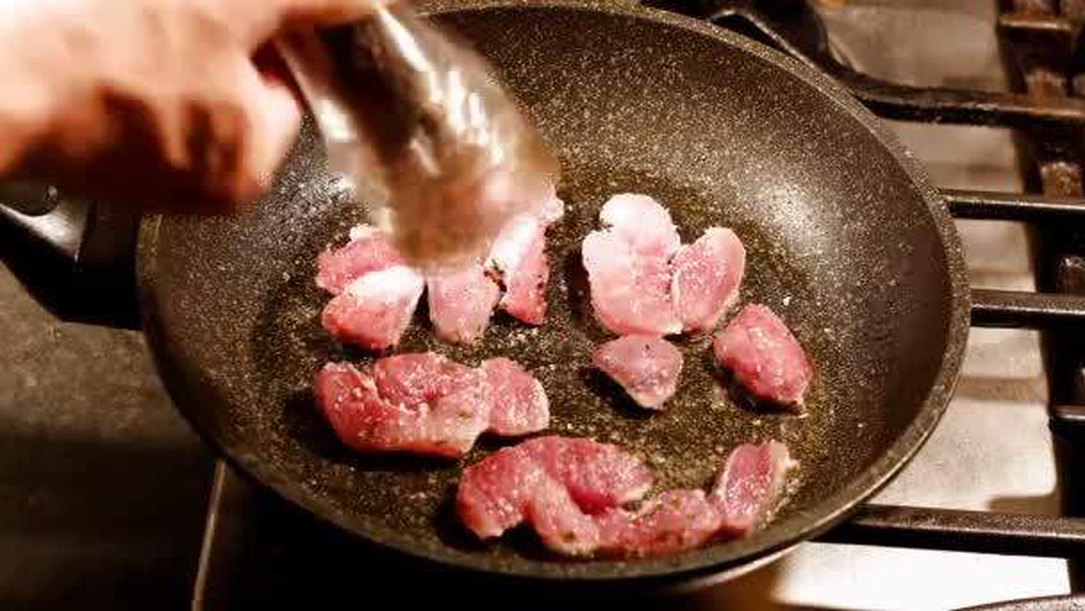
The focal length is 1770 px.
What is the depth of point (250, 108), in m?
0.48
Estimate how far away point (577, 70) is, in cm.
71.2
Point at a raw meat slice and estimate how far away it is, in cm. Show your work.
Location: (604, 518)
Endpoints: (457, 497), (778, 497)
Apparent size = 778 - 457 = 321 px
Physical size ≈ 10.5 cm
Depth = focal length × physical size / apparent size = 1770 × 10.5 / 321 = 57.9 cm
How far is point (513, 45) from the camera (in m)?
0.70
